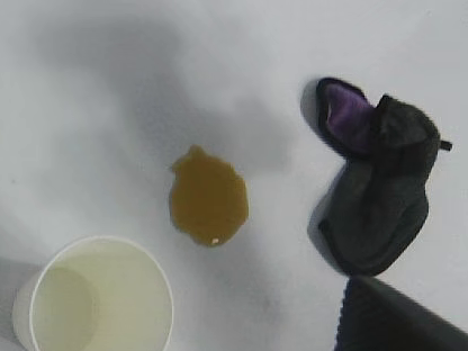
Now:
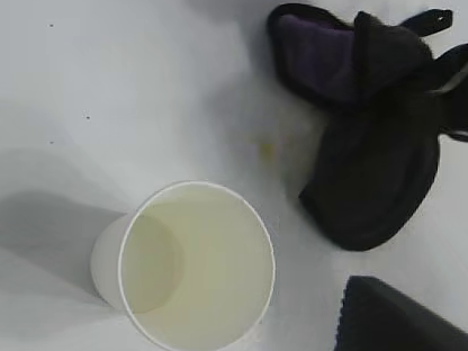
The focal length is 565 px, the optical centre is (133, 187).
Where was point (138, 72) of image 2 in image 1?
[57, 139]
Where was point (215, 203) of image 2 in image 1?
[121, 253]
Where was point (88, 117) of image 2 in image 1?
[10, 180]
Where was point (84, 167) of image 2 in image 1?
[7, 224]
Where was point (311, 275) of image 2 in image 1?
[218, 319]
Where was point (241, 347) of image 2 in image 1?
out of view
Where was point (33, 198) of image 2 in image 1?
out of view
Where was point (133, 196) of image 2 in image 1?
[52, 250]
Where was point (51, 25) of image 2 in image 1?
out of view
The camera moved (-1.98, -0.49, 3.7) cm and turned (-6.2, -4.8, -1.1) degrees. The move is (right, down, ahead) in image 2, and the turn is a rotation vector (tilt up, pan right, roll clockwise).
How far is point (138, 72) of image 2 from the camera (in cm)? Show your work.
Match in image 1: (57, 139)
Lens distortion: small
Corrected for the turn = (57, 139) rotated by (6.2, 4.8, 1.1) degrees = (106, 76)
Disparity in x = 106 - 138 = -32 px
Pixels from centre = 106 - 133 = -27 px
Depth = (focal length * move right - pixels from centre * move ahead) / disparity = (565 * (-1.98) - (-27) * 3.7) / (-32) = (-1118.7 - (-99.9)) / (-32) = -1018.8 / (-32) = 31.8 cm
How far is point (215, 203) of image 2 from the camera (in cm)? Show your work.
Match in image 1: (121, 253)
Lens distortion: small
Corrected for the turn = (121, 253) rotated by (6.2, 4.8, 1.1) degrees = (168, 192)
Disparity in x = 168 - 215 = -47 px
Pixels from centre = 168 - 133 = 35 px
Depth = (focal length * move right - pixels from centre * move ahead) / disparity = (565 * (-1.98) - 35 * 3.7) / (-47) = (-1118.7 - 129.5) / (-47) = -1248.2 / (-47) = 26.6 cm
